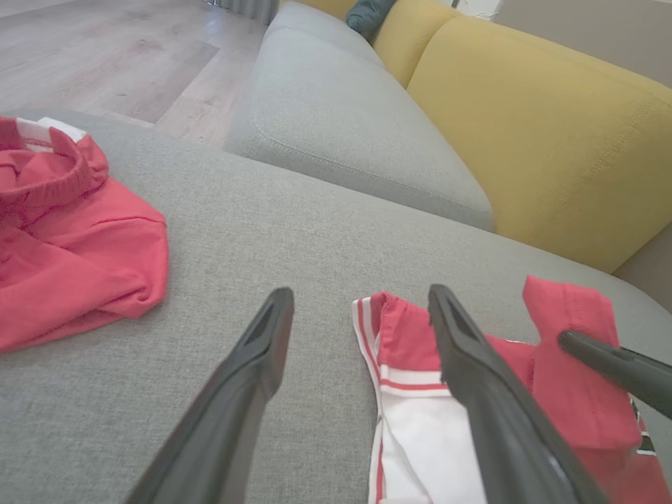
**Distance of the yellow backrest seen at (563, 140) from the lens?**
about 66.2 cm

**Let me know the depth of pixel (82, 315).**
about 19.2 cm

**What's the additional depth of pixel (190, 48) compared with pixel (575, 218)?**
about 123.3 cm

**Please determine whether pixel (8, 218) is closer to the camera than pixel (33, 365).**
no

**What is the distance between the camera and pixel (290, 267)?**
about 28.4 cm

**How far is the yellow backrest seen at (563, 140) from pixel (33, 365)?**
about 83.3 cm

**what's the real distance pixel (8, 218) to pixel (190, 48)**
about 208.2 cm

